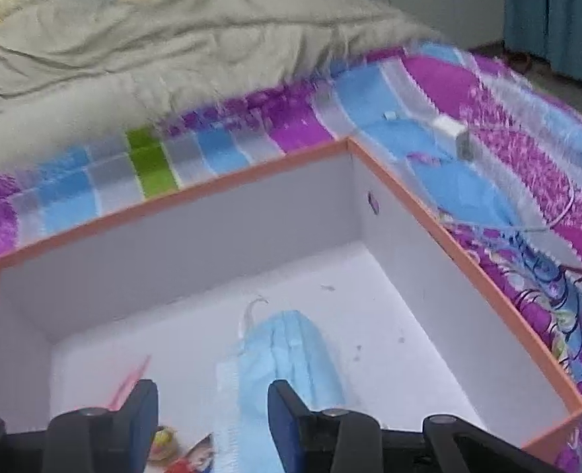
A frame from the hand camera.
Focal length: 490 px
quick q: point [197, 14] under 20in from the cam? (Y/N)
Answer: N
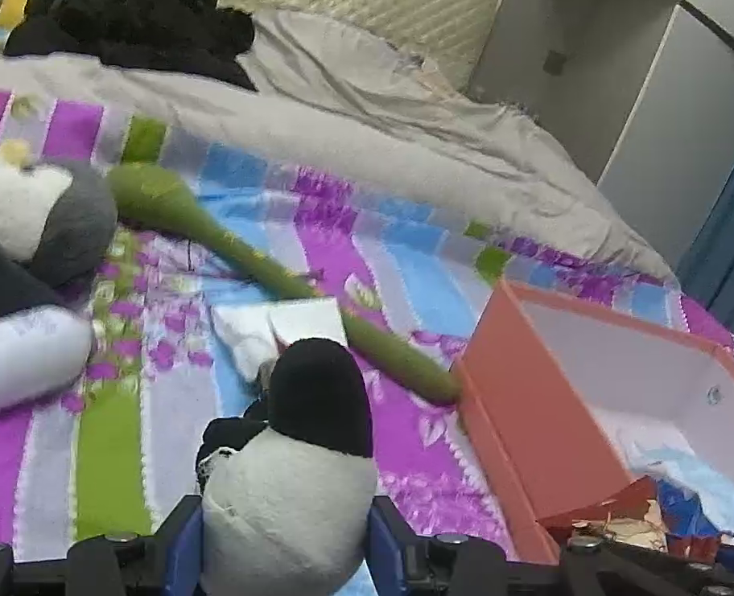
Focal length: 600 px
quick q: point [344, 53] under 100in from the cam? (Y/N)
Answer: Y
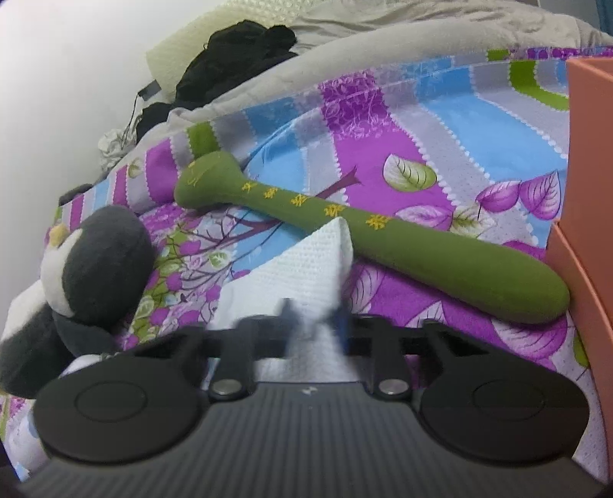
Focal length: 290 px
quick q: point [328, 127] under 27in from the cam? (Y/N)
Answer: Y
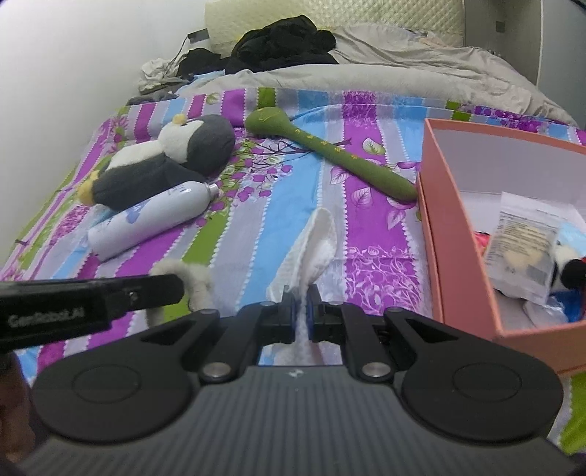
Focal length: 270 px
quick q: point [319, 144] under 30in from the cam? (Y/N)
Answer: Y
